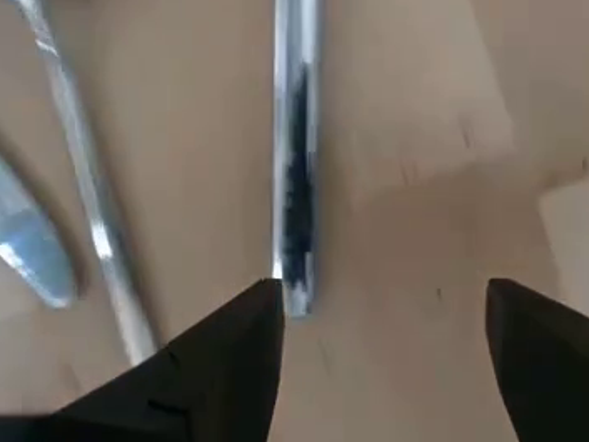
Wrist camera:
Along the camera's viewing axis, the spot at pixel [52, 215] is 15.8 cm out.
The scene depth at the spot at pixel [504, 34] is 13.4 cm.
The spot at pixel [47, 162] sits 15.6 cm from the camera.
The distance of the spot at pixel [47, 162] from the spot at pixel [504, 135] is about 12.4 cm.
The estimated distance from the spot at pixel [571, 125] to the spot at pixel [52, 215] is 14.3 cm.
The depth of the spot at pixel [412, 5] is 13.6 cm.
Relative to the camera, the spot at pixel [292, 10] sits at a depth of 13.7 cm.
